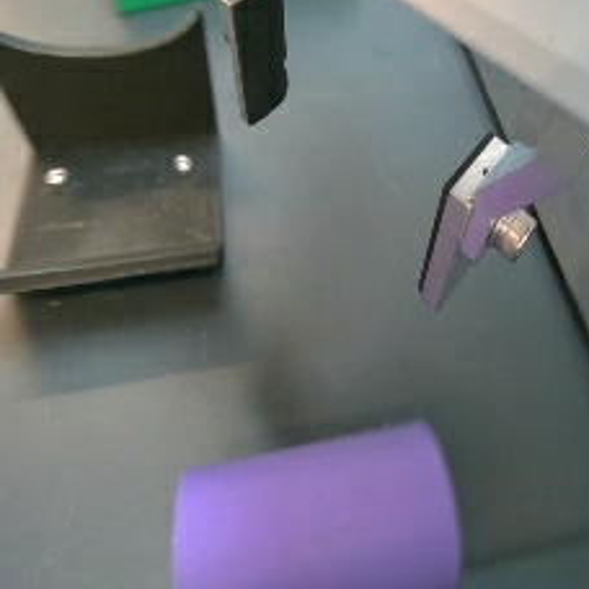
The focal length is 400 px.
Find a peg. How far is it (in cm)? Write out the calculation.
Pixel: (316, 517)
Endpoints: (176, 505), (455, 505)
Size in the image = 455 - 176 = 279 px
Actual size ≈ 10.0 cm
Distance from the camera = focal length × actual size / size in the image = 400 × 10.0 / 279 = 14.3 cm
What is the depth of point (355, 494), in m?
0.146
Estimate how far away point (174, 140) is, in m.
0.269
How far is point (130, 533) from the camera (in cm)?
17.8
